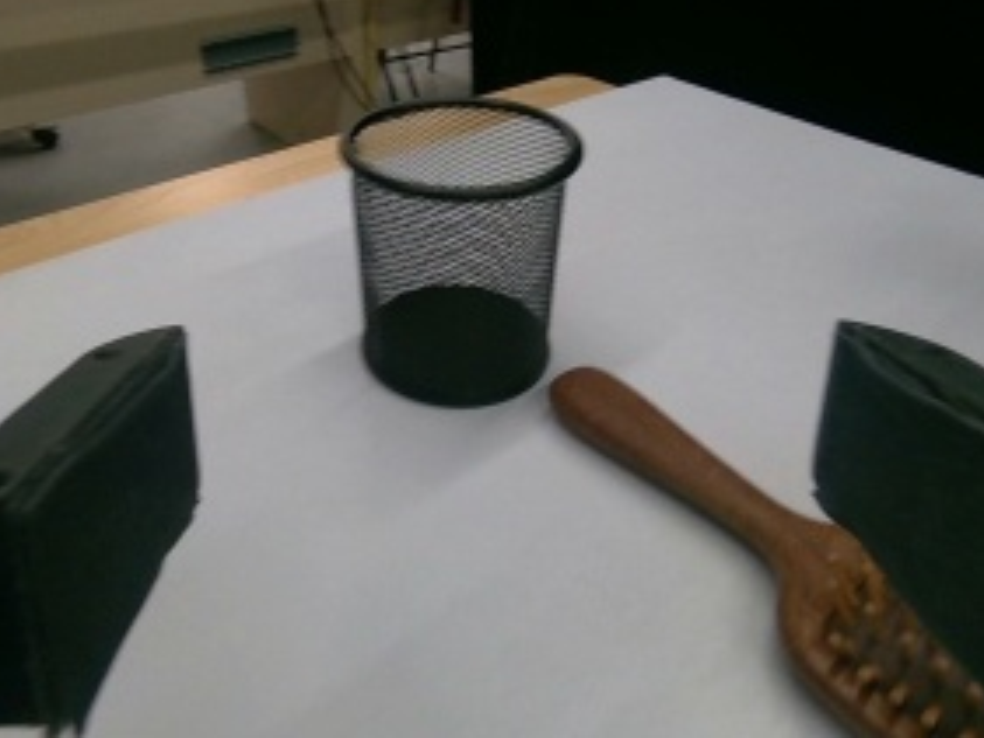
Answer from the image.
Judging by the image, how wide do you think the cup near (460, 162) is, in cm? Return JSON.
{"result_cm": 7.2}

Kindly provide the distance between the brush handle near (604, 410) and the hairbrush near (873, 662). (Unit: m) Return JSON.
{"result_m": 0.112}

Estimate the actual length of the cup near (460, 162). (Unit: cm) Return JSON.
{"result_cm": 12.1}

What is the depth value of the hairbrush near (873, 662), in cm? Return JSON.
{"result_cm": 19.5}

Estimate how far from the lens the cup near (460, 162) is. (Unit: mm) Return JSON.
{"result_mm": 314}

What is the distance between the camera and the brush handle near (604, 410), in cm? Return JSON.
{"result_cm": 27.8}

